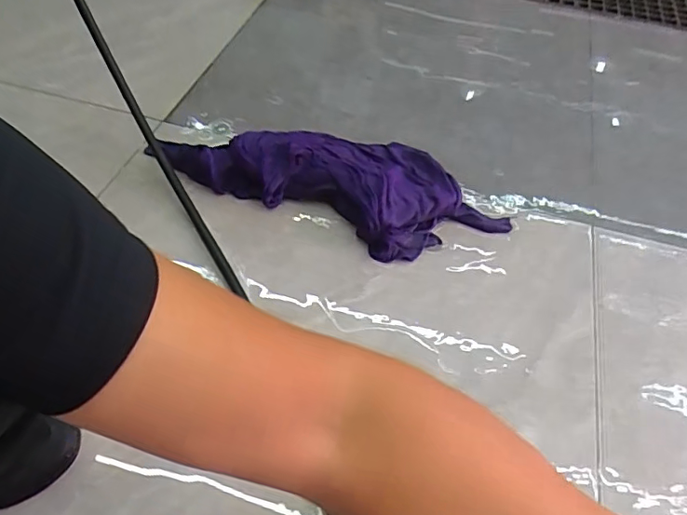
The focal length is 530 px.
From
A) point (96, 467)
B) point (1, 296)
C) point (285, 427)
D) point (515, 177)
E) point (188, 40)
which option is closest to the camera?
point (1, 296)

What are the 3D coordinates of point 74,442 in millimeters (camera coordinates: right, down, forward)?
(-303, 208, 599)

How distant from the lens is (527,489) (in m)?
0.282

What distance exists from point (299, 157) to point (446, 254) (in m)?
0.295

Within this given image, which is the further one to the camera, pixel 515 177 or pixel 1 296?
pixel 515 177

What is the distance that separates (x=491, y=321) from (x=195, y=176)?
1.802 feet

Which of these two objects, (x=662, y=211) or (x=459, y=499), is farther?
(x=662, y=211)

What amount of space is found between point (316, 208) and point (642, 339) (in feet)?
1.741

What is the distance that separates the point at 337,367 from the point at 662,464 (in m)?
0.567

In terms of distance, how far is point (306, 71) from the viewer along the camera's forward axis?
115.8 centimetres

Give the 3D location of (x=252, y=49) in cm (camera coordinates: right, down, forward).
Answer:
(-21.1, -48.4, 123.6)

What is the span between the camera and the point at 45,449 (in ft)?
1.882

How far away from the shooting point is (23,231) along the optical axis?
0.201 m

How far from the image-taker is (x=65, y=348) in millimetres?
212

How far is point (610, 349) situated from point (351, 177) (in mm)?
472

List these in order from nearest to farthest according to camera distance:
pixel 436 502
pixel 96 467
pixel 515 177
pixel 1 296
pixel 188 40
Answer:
pixel 1 296 < pixel 436 502 < pixel 96 467 < pixel 515 177 < pixel 188 40

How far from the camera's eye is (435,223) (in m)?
0.877

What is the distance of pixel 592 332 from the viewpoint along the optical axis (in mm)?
779

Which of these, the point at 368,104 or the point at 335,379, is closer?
the point at 335,379

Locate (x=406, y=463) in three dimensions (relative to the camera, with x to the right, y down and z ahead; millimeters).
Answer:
(32, 105, 272)

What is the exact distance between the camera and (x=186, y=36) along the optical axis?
1.349 metres

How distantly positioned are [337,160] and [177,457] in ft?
2.355

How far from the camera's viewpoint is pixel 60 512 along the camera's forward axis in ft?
1.898
